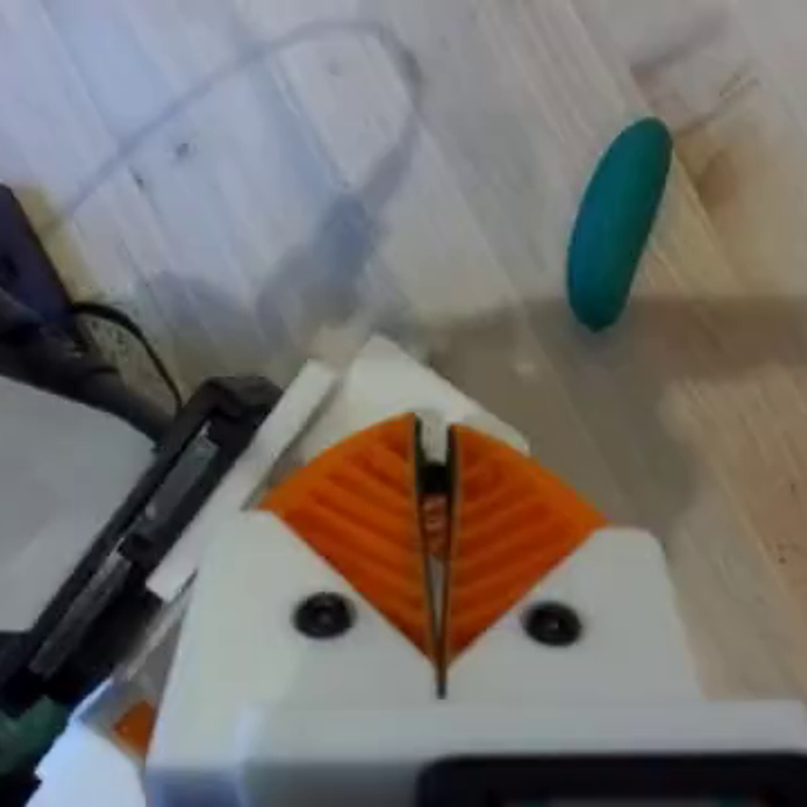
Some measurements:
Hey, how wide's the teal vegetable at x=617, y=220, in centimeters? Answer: Somewhere near 3.1 cm.
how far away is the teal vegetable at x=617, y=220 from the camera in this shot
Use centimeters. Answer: Looks like 34.1 cm.
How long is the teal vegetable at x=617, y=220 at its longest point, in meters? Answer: Roughly 0.089 m.
